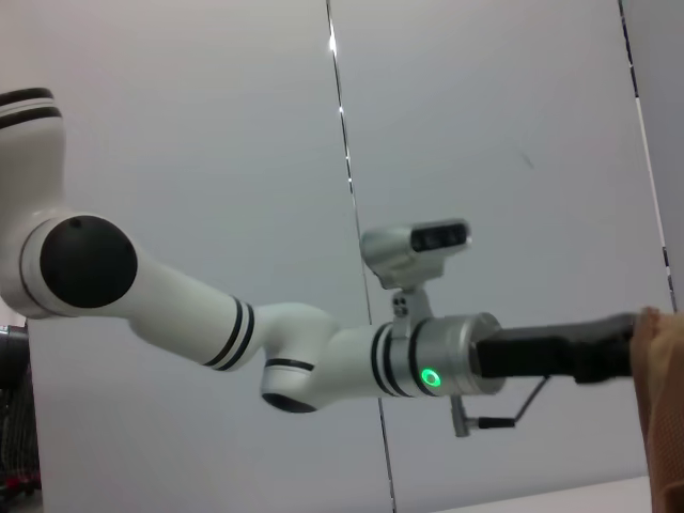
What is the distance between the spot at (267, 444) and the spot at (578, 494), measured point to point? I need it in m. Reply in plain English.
A straight line from the spot at (267, 444) to the spot at (578, 494) would be 0.39 m long.
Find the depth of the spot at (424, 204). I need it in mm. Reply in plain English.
From where the picture was taken, the spot at (424, 204) is about 860 mm away.
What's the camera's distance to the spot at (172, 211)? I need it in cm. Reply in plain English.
The spot at (172, 211) appears at a camera distance of 83 cm.
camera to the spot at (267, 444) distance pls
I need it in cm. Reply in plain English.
The depth of the spot at (267, 444) is 81 cm.
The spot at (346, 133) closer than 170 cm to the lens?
yes
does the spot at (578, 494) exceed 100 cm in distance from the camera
no
